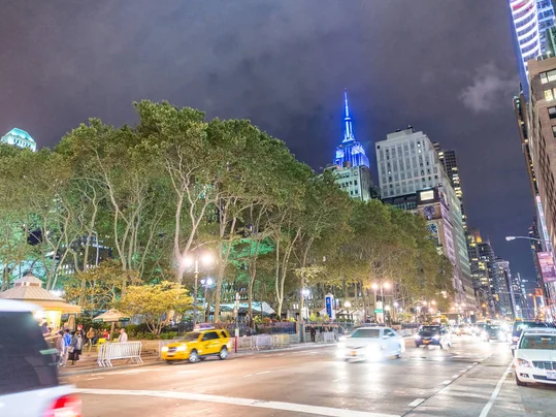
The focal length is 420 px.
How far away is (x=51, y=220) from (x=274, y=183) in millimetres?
22500

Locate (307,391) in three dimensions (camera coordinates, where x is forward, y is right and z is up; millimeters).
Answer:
(10931, 776, -4746)

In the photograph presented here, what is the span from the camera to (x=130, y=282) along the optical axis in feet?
112

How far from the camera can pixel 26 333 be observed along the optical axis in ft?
12.3

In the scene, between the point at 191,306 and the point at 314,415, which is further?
the point at 191,306

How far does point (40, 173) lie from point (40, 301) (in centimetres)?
1275

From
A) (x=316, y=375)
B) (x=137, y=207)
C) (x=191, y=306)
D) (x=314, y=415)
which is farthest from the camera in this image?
(x=137, y=207)

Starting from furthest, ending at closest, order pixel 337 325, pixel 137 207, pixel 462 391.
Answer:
pixel 337 325, pixel 137 207, pixel 462 391

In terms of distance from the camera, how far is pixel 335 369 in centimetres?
1660

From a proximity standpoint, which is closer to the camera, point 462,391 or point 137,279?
point 462,391

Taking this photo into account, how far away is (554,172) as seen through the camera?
6492cm

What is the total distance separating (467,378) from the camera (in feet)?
45.7

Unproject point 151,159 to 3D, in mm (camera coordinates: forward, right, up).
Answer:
(30036, -9043, 3498)

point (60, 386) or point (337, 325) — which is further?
point (337, 325)

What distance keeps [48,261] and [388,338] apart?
1715 inches

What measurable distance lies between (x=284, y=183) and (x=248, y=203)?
3.67 meters

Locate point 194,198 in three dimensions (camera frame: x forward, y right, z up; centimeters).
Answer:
(3321, -658, 78)

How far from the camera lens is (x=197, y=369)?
18.5 metres

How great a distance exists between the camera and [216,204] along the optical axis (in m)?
34.6

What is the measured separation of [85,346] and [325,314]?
118ft

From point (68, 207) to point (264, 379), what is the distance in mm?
29666

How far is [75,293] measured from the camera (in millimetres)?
33732

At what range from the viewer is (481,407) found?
903 centimetres
